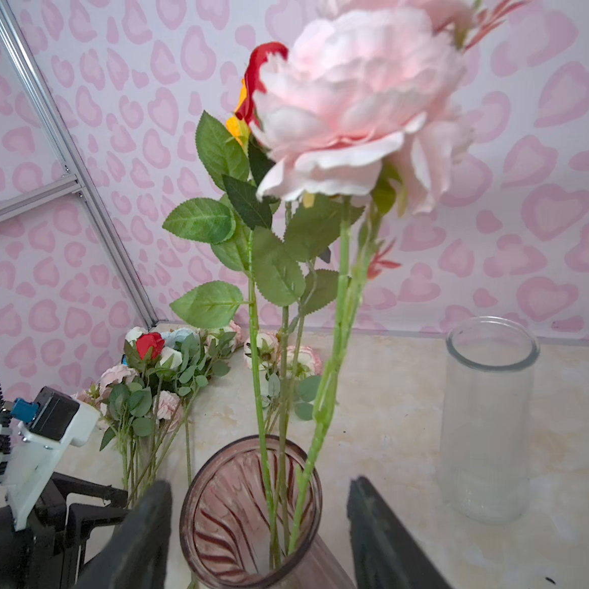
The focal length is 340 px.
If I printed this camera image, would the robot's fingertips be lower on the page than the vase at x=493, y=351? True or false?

True.

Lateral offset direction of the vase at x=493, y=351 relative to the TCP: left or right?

right

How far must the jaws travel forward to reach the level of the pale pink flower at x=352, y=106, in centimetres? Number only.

5.2

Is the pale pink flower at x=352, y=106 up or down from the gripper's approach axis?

up

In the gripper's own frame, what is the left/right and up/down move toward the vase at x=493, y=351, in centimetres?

right: 20.5, then down: 7.6

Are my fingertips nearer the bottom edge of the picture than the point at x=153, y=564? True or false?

False.

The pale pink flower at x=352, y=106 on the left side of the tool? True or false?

False.

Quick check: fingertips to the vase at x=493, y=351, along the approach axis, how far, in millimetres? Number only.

177

